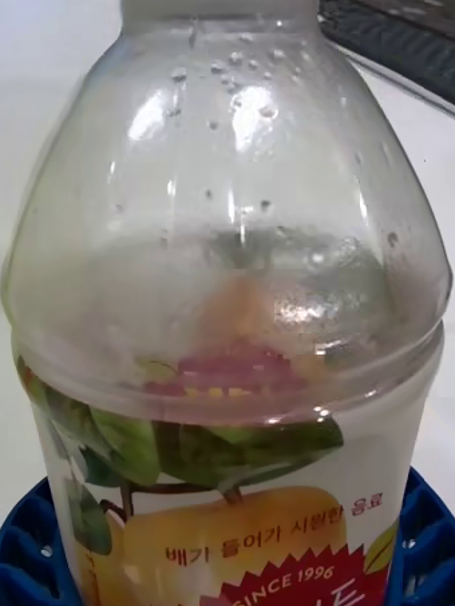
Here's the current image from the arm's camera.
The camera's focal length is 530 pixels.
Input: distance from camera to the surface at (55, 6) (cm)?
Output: 59.4 cm
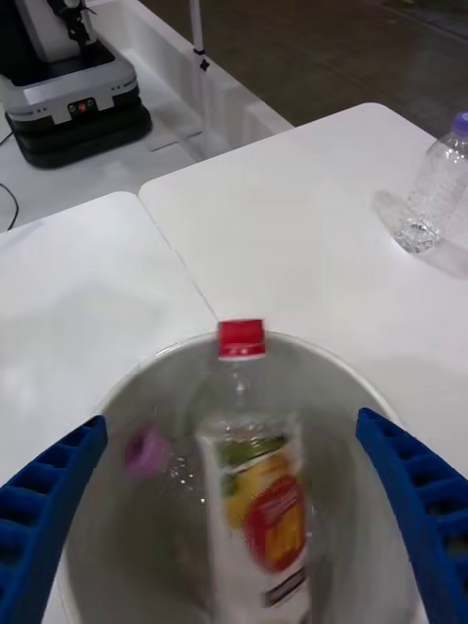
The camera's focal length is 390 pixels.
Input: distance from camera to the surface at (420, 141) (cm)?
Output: 77.4 cm
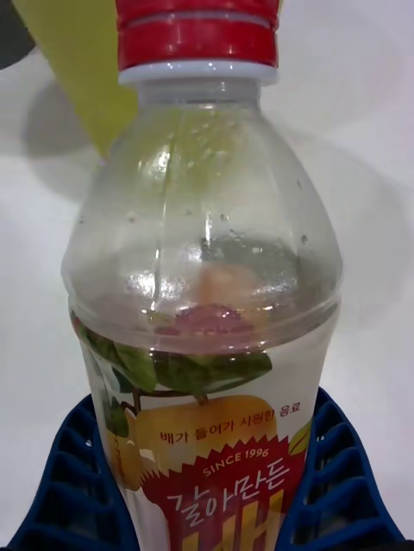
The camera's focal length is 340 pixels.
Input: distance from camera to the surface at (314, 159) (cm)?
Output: 37.1 cm
